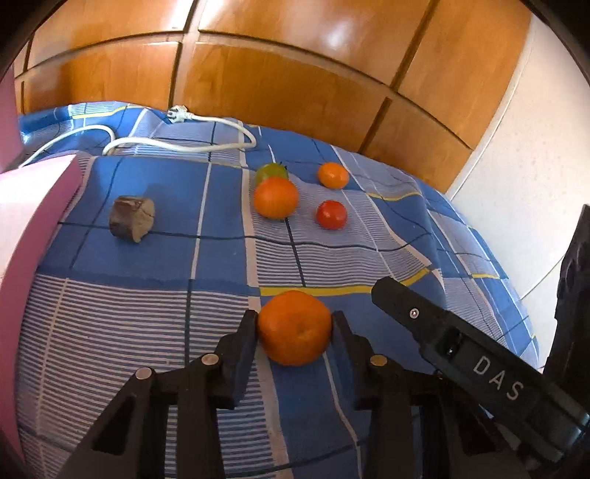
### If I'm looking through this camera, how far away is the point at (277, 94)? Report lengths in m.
roughly 0.315 m

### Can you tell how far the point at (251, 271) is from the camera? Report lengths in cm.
roughly 15.4 cm

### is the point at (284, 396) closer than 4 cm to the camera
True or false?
false

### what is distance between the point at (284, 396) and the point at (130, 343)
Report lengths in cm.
roughly 8.7 cm

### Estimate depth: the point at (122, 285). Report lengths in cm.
roughly 11.0 cm

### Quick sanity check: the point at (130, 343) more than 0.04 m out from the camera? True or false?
true

